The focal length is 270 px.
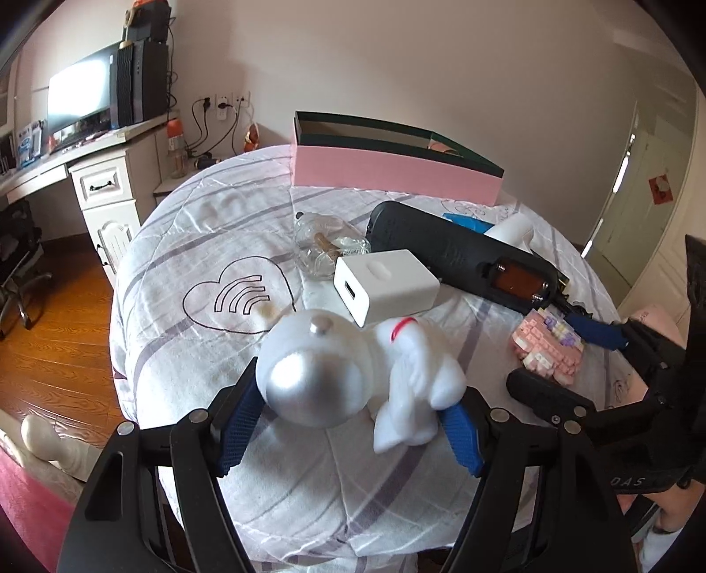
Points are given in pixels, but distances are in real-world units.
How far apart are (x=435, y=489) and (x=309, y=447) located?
0.055 metres

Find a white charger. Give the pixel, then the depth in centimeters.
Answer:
(384,286), 13.9 centimeters

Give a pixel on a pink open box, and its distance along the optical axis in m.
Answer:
[392,172], 0.288 m

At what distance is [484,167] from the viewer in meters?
0.303

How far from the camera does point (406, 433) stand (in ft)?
0.276

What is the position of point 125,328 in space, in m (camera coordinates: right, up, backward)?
(-0.138, -0.024, -0.126)

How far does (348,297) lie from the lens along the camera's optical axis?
0.148m

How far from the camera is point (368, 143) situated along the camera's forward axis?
0.262 meters

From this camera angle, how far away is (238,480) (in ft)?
0.265

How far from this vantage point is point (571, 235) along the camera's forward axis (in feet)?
7.019

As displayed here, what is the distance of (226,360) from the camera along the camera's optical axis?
116 millimetres

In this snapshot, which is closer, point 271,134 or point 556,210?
point 271,134

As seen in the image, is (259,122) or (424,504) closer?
(424,504)

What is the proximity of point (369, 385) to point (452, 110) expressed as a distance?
1.653 m

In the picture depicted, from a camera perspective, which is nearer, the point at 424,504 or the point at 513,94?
the point at 424,504

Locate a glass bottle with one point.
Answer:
(326, 242)

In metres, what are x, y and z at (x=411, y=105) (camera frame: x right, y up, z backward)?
(0.341, 0.984, -1.178)

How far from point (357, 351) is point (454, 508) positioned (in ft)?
0.264

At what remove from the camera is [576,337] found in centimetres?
12.9

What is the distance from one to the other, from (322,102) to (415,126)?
524mm
